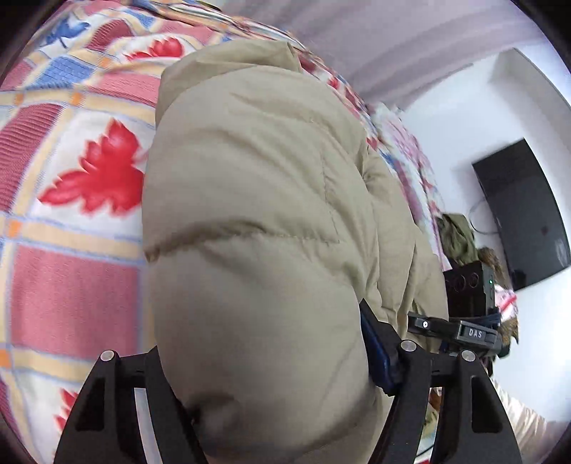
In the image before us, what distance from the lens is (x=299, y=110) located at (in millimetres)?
86

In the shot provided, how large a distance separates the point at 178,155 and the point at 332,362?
87 mm

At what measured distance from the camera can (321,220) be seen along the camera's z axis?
3.05 inches

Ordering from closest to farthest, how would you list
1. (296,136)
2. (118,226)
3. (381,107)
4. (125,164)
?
1. (296,136)
2. (118,226)
3. (125,164)
4. (381,107)

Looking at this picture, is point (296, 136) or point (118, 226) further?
point (118, 226)

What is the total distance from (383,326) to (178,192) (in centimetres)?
9.4

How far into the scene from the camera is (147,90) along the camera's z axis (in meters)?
0.210

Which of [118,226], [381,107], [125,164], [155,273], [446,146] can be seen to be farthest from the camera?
[446,146]

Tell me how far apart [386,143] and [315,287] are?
979mm

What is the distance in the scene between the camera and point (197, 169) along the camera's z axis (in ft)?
0.212

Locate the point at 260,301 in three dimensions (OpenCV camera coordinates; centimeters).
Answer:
(-0.8, 1.6, 6.1)

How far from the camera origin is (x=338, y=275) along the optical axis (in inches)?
3.10

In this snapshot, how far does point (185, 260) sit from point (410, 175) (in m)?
0.927

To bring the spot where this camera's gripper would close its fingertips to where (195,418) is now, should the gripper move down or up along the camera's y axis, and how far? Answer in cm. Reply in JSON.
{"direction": "down", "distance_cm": 2.4}

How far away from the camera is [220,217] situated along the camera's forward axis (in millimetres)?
62

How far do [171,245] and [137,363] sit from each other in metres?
0.052

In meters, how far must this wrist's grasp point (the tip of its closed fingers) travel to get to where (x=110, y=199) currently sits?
0.211

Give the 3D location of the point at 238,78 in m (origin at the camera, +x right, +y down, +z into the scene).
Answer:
(-0.022, -0.076, 0.078)

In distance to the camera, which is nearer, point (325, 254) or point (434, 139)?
point (325, 254)

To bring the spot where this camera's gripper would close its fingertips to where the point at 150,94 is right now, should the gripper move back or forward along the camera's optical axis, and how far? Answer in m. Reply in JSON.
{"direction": "forward", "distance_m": 0.083}

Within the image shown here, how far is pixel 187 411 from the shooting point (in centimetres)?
5.2

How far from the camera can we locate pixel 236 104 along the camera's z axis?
0.244 ft

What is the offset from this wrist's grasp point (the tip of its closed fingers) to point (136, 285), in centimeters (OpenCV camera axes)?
(-13.4, 0.1, 3.0)

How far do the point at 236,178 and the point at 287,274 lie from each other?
3.4 centimetres

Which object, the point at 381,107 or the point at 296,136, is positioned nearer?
the point at 296,136

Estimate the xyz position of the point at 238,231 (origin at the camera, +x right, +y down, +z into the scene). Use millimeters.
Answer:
(-14, -4, 64)

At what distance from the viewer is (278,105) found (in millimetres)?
82
